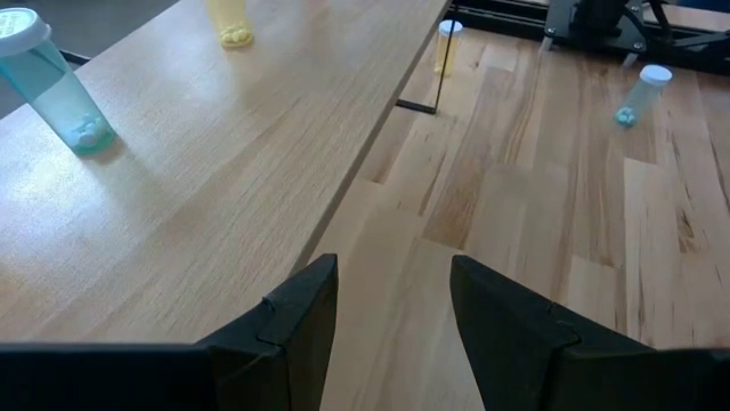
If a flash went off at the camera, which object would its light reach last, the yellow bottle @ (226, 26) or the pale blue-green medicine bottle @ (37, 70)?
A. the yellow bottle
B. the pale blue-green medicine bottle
A

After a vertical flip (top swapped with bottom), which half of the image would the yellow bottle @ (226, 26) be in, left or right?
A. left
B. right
A

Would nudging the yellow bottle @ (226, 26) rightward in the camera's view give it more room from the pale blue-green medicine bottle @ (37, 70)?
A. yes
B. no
A

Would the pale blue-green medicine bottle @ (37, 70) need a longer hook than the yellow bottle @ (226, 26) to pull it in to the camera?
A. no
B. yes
A

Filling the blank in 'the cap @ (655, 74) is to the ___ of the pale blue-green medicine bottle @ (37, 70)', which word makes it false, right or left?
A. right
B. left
B

